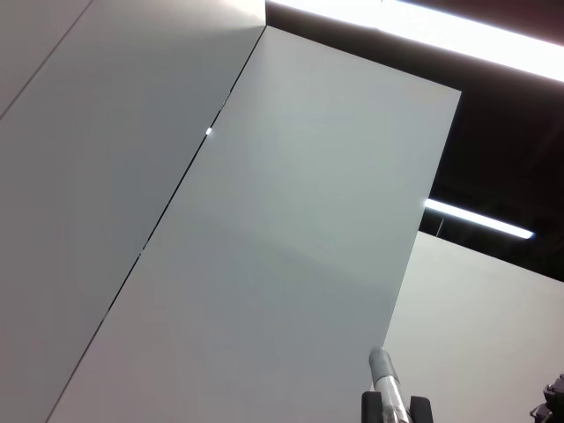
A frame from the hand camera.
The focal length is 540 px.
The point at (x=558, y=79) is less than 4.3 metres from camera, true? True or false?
true

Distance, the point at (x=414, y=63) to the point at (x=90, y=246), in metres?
2.73

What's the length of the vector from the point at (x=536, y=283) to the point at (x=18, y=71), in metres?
3.32

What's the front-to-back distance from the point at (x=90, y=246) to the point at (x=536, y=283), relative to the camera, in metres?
2.54

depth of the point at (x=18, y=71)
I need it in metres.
0.47

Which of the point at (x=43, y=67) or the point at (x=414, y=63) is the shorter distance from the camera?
point at (x=43, y=67)

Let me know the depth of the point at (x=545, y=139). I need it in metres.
3.25

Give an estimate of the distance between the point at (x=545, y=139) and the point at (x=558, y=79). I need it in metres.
0.70

